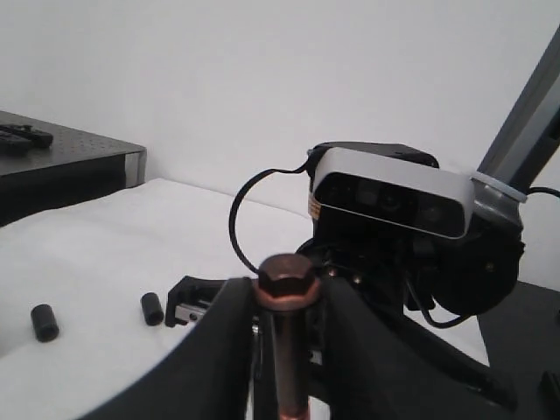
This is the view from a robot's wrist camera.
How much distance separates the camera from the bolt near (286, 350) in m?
0.117 m
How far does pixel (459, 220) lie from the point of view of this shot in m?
0.187 m
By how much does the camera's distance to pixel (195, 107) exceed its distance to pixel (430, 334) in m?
0.653 m
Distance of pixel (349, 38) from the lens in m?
0.733 m
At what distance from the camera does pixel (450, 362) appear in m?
0.189 m
